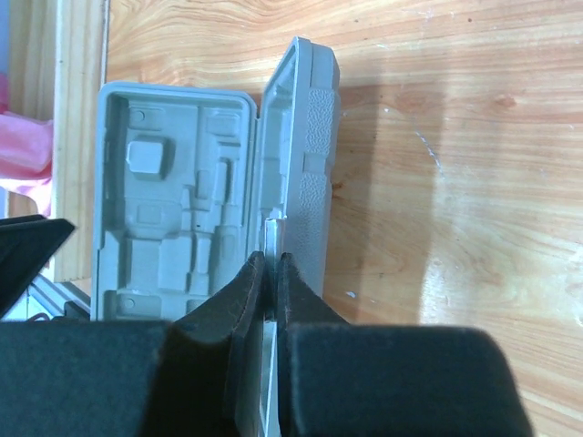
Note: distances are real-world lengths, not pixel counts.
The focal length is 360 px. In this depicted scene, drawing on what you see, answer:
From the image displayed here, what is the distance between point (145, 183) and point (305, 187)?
178mm

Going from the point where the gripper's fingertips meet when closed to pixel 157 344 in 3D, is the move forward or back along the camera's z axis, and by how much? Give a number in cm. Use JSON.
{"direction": "back", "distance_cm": 11.6}

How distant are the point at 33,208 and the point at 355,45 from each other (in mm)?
617

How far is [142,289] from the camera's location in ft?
0.93

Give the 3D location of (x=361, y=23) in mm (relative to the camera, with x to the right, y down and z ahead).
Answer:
(47, -125, 227)

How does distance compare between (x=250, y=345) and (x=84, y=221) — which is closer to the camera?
(x=250, y=345)

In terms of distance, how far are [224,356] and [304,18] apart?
26.4cm

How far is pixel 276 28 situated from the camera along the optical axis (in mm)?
273

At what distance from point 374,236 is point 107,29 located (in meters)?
0.45

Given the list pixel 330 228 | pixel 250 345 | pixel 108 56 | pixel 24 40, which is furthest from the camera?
pixel 24 40

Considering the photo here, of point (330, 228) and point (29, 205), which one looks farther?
point (29, 205)

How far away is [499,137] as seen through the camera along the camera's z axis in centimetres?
17.9

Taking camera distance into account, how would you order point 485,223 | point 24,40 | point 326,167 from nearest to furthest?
point 326,167
point 485,223
point 24,40

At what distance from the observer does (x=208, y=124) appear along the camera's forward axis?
0.929 feet

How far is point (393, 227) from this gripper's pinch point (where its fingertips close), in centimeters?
9.8

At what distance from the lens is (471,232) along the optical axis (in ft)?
0.62

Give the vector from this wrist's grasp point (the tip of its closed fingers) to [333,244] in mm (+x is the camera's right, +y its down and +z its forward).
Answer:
(37, 0, 94)

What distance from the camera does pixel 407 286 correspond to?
0.691 feet

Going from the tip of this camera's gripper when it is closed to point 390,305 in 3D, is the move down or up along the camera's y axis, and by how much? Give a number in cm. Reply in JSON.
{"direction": "down", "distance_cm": 3.5}

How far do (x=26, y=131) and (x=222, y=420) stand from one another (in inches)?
19.73

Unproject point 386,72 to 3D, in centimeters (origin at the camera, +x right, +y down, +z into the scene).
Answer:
(6.0, -8.9, 21.7)

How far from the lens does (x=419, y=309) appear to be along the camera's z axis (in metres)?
0.21

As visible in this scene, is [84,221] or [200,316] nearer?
[200,316]

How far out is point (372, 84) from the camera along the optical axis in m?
0.22

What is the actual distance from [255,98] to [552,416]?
27.3 centimetres

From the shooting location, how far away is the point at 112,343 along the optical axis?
0.03 m

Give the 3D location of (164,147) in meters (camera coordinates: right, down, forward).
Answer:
(-0.099, -0.055, 0.280)
